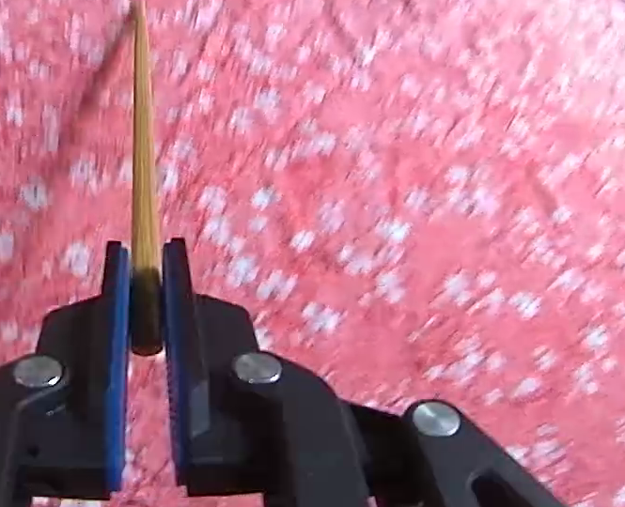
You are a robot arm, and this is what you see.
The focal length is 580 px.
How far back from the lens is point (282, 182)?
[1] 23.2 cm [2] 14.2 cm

1

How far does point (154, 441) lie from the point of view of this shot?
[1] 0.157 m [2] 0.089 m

1

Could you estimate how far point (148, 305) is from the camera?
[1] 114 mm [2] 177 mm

1

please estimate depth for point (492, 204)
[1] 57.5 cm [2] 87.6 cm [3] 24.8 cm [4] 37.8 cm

3

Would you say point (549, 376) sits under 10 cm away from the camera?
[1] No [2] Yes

1

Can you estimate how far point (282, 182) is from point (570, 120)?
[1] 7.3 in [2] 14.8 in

1

